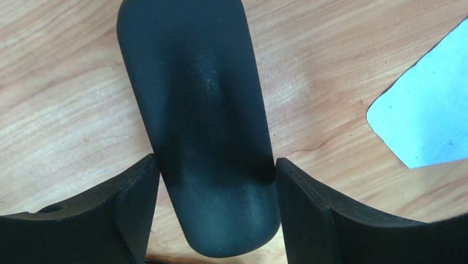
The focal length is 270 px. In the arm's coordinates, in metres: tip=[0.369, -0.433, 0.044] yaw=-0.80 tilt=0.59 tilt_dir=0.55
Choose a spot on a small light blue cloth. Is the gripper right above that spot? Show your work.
Small light blue cloth: at (424, 117)
Where the gripper would land: (219, 160)
Error right in the picture: about 0.148 m
Error up in the picture: about 0.016 m
Picture right, in the arm's axes = (cos(yaw), sin(yaw)) = (cos(-0.80), sin(-0.80)) = (0.697, -0.717)
Picture up, in the arm's axes = (-sin(yaw), cos(yaw)) = (0.717, 0.697)
Move = error right * picture right + error up * picture up = 0.148 * (0.697, -0.717) + 0.016 * (0.717, 0.697) = (0.115, -0.095) m
Target = tip + move = (0.369, -0.433) + (0.115, -0.095) = (0.484, -0.528) m
Distance to move = sqrt(0.115^2 + (-0.095)^2) = 0.149 m
Lined up (within 0.02 m)? 0.149 >= 0.02, so no
